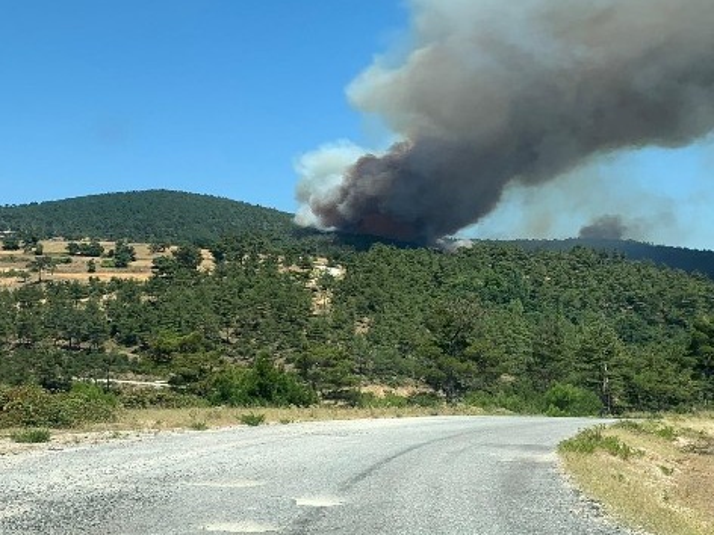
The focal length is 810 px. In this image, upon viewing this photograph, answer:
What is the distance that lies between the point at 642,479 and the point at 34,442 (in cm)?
1267

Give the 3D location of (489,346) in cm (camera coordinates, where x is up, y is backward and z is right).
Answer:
(-744, -7526, 1238)

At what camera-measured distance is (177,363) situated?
213ft

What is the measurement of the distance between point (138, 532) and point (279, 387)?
40180 millimetres

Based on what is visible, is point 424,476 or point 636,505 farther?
point 424,476

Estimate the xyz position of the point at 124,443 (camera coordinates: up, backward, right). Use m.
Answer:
(-3.93, -18.08, -5.18)

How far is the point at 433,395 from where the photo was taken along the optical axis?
7384 cm

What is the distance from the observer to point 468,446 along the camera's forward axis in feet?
64.9

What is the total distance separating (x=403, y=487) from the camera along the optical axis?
12.2 metres

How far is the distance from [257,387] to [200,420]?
22.8 metres

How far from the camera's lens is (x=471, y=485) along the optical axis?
1260 centimetres

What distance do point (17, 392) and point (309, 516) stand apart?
15.2 m

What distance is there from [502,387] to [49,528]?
69.9 metres

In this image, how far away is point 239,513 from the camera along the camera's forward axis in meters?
9.64

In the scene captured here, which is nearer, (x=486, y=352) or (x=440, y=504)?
(x=440, y=504)

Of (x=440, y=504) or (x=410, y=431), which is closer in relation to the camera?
(x=440, y=504)

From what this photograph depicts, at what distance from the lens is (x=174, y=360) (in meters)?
67.9

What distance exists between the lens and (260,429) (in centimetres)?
2322

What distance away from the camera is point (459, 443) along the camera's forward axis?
20603mm

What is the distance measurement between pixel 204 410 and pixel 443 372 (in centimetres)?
4711

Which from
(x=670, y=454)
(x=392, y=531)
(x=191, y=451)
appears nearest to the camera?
(x=392, y=531)

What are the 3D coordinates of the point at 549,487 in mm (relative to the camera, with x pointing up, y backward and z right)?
(-3505, -12798, 3070)

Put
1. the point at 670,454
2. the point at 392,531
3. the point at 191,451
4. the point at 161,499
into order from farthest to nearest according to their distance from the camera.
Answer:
the point at 670,454, the point at 191,451, the point at 161,499, the point at 392,531
